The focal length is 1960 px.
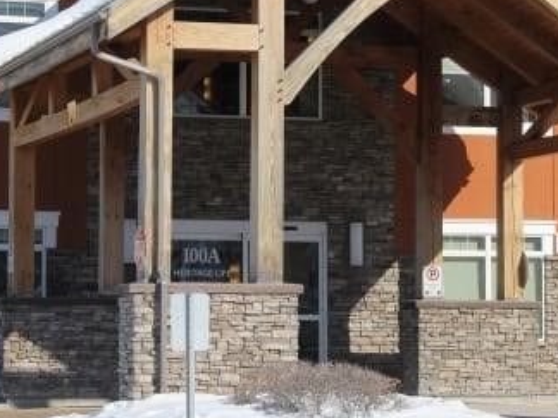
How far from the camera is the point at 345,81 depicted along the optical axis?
2887cm

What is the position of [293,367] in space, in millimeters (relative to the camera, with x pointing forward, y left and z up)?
(20722, -154, -1673)

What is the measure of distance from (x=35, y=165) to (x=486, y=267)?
7.30 metres

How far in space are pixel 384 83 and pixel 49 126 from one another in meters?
6.56

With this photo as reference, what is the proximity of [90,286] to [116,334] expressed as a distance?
1600 millimetres

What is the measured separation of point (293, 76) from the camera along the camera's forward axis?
70.1 feet

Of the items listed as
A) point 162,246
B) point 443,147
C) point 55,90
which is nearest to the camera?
point 162,246

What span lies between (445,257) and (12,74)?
8232mm

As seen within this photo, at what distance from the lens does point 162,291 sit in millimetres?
20982

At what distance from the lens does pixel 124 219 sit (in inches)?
1094

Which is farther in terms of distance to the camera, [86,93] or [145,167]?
[86,93]

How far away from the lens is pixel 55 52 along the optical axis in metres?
23.0

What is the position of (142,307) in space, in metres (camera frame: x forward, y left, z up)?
(21.20, 1.48, -1.06)

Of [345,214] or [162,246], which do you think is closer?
[162,246]

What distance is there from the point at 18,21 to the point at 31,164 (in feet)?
8.38

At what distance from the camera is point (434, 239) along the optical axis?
29113 millimetres

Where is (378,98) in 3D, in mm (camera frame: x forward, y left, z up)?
(27775, -1408, 1567)

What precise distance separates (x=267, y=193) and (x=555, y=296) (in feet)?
35.4

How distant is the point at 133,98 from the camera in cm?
2191

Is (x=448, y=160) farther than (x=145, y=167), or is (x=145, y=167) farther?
(x=448, y=160)

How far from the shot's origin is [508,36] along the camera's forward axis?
92.3 ft

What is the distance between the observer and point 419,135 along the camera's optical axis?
94.0ft

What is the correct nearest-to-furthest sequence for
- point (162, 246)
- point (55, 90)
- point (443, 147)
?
point (162, 246) → point (55, 90) → point (443, 147)
